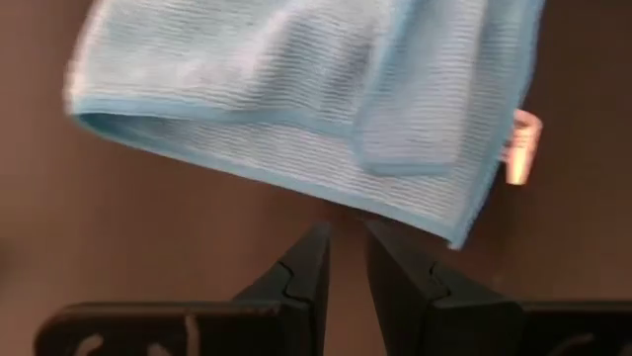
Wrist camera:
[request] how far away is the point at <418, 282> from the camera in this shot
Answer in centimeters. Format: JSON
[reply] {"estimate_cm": 6.5}
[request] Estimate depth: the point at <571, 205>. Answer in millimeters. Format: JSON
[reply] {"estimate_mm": 129}
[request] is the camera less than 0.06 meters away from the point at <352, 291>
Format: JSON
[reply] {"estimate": false}
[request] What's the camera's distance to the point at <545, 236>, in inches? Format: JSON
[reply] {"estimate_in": 5.2}
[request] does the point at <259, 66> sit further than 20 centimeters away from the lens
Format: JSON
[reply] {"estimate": false}
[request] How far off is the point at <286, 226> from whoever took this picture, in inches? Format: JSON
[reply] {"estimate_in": 6.0}
